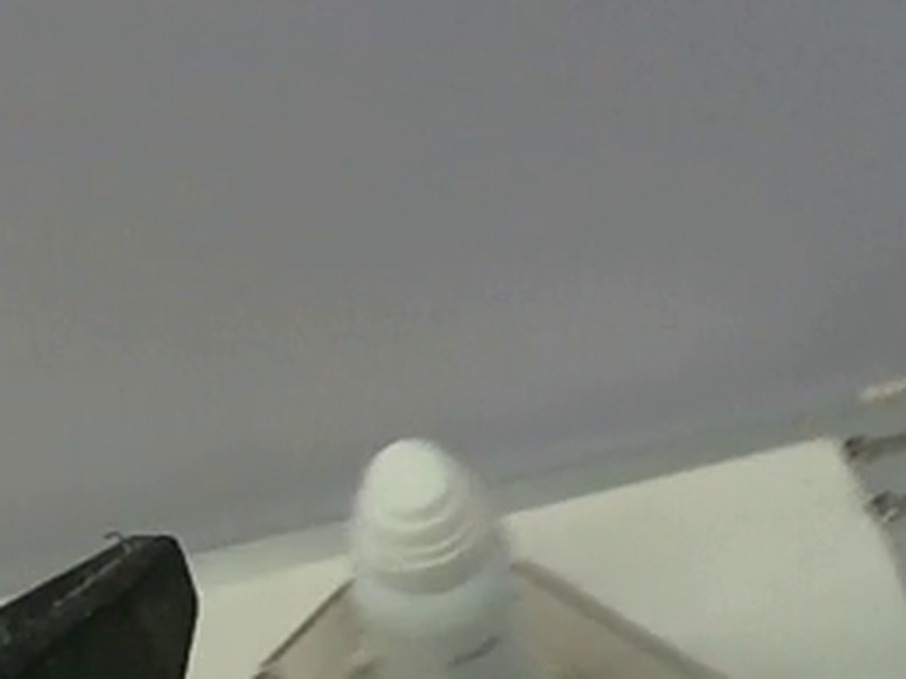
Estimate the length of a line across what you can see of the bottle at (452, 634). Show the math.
Real span ≈ 3.7 cm
Edge pixels: (376, 654), (512, 620)
Apparent span = √((512 - 376)² + (654 - 620)²) = 140 px
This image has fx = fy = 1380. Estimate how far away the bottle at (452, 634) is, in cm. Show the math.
Depth = focal length · real span / apparent span = 1380 · 3.7 / 140 = 36.5 cm
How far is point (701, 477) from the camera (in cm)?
53.0
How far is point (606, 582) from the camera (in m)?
0.500
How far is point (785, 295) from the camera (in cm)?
51.8
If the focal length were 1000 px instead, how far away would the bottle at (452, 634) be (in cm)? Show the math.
Depth = focal length · real span / apparent span = 1000 · 3.7 / 140 = 26.4 cm
